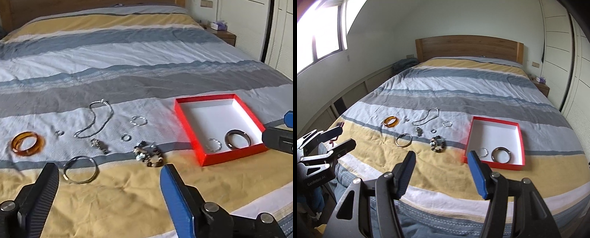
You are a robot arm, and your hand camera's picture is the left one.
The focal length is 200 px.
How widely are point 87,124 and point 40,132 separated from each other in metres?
0.12

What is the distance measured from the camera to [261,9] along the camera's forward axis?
4.699 feet

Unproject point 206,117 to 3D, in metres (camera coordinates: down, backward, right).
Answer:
(-0.003, -0.539, 0.165)

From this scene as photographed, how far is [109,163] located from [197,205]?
0.33 meters

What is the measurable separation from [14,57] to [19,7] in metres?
0.94

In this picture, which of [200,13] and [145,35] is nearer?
[145,35]

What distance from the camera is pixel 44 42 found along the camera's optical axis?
1.07 meters

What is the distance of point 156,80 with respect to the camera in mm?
689

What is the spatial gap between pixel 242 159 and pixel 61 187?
0.39 meters

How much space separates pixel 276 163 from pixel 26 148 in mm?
596

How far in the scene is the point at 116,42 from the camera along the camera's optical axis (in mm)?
1034

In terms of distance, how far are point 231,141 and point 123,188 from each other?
0.29 meters

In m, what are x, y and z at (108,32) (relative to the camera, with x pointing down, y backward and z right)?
(-0.566, -1.212, -0.232)

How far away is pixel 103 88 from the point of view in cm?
62.7

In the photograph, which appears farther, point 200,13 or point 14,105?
point 200,13

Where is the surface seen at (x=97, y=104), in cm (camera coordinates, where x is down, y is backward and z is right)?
(-4.0, -55.4, -13.7)

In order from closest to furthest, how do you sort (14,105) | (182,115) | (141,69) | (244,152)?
(244,152), (182,115), (14,105), (141,69)

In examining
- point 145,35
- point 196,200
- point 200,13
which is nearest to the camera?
point 196,200

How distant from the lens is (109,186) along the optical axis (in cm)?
35.2

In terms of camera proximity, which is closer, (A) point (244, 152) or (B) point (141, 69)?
(A) point (244, 152)

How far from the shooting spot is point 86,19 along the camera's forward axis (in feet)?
4.36

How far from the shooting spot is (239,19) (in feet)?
5.77

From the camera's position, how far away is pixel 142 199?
1.092ft
